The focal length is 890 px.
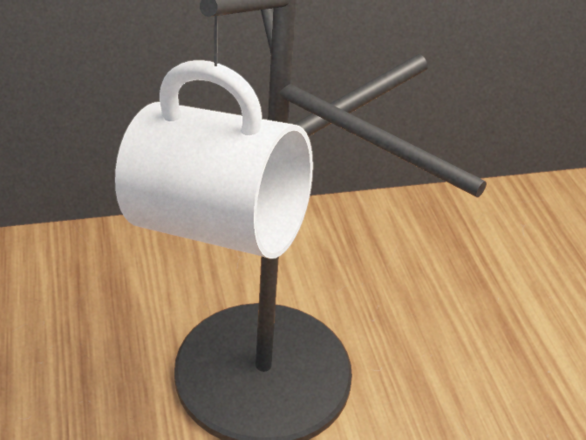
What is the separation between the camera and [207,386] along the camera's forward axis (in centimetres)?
71.6

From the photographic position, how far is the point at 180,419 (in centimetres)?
70.7

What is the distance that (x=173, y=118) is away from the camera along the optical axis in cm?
48.4

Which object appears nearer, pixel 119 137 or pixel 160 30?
pixel 160 30

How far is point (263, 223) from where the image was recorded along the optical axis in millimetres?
521

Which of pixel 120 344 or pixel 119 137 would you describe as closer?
pixel 120 344

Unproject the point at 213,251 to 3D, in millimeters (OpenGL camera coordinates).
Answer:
(-77, -31, -854)

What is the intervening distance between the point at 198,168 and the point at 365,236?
1.434 feet

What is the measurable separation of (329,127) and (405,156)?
1.216ft

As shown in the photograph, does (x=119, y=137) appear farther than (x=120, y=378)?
Yes

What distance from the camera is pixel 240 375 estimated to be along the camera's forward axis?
0.726 metres

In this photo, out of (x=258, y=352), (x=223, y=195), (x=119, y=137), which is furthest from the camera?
(x=119, y=137)

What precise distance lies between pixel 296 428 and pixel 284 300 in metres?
0.149

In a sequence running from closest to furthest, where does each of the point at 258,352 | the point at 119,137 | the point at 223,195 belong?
1. the point at 223,195
2. the point at 258,352
3. the point at 119,137

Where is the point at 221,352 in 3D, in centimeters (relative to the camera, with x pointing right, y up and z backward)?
(-6.0, -11.0, -74.3)

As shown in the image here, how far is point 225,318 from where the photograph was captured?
0.772 meters

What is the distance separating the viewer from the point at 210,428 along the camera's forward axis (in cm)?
68.9

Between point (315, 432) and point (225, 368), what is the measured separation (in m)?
0.092

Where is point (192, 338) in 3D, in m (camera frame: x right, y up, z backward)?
(-0.085, -0.100, -0.753)

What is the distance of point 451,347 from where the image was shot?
782 millimetres

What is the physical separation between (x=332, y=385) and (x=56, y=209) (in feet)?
1.083

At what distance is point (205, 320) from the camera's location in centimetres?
76.8

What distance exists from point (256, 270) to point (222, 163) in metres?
0.385
